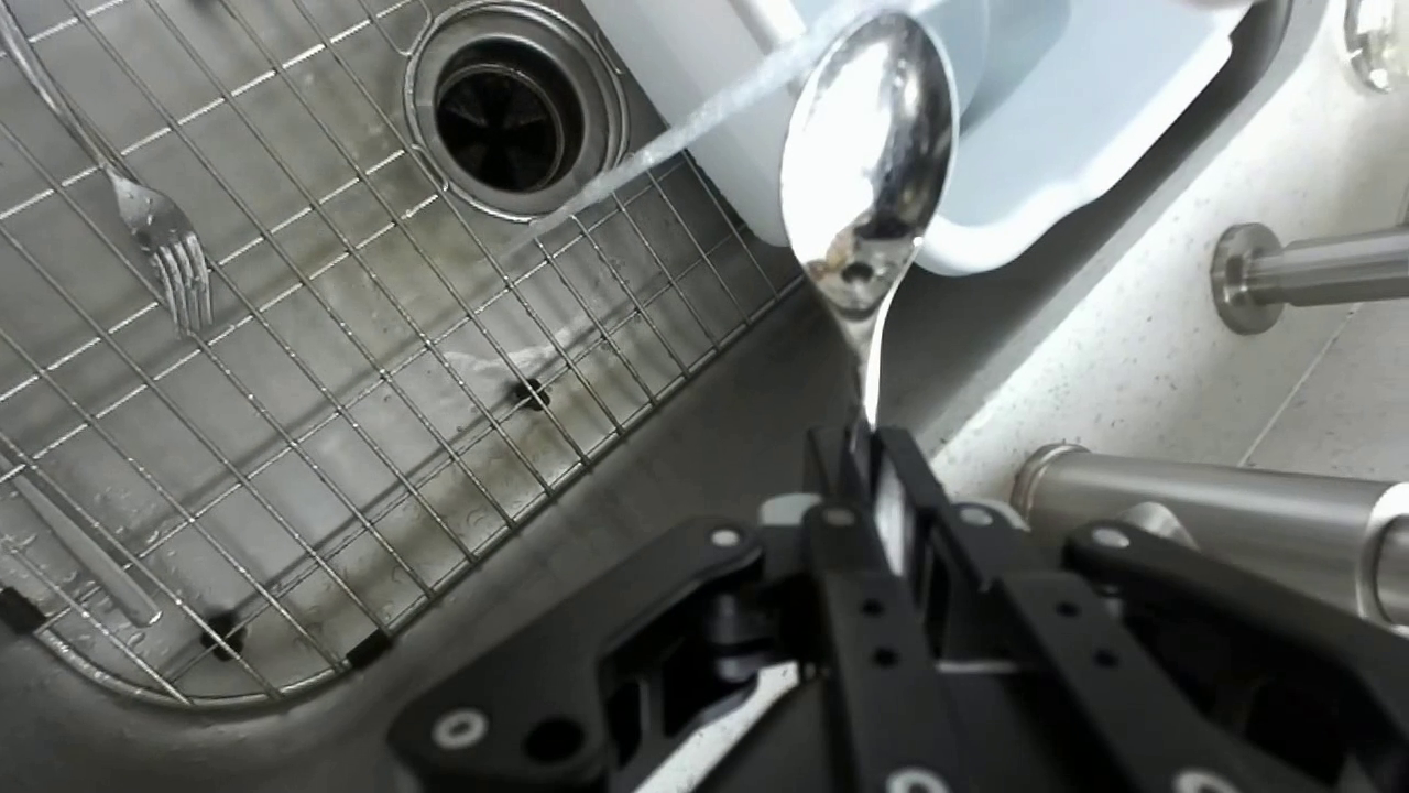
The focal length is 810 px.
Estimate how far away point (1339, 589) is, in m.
0.233
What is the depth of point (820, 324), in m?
0.494
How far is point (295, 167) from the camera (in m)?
0.402
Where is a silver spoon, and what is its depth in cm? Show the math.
Location: (870, 153)
Opposite edges: (780, 189), (924, 231)
Apparent size = √((924 - 780)² + (231 - 189)²) = 150 px
True size ≈ 3.0 cm
Distance = focal length · true size / apparent size = 810 · 3.0 / 150 = 16.2 cm
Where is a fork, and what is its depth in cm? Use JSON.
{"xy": [165, 241], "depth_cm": 36.9}
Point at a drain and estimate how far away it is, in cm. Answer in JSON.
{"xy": [502, 122], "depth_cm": 46.1}
